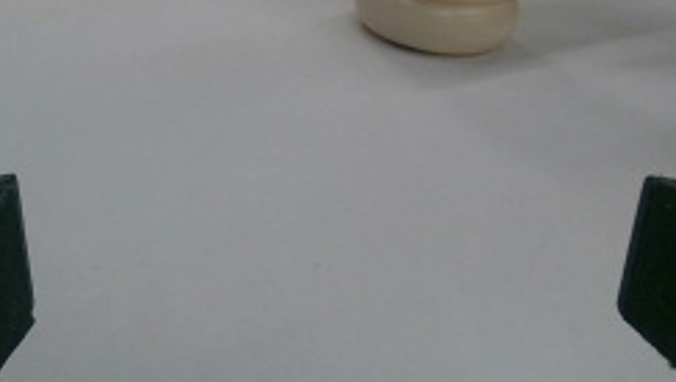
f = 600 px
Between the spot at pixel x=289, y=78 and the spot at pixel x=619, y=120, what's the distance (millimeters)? Looks like 178 mm.
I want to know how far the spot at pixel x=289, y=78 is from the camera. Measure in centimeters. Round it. About 33 cm from the camera.
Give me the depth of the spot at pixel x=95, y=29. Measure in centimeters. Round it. Depth: 35 cm.
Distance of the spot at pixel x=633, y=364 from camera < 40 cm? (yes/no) yes
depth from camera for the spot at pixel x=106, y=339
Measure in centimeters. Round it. About 17 cm from the camera.
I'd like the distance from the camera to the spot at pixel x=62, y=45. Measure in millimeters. It's roughly 325 mm from the lens.
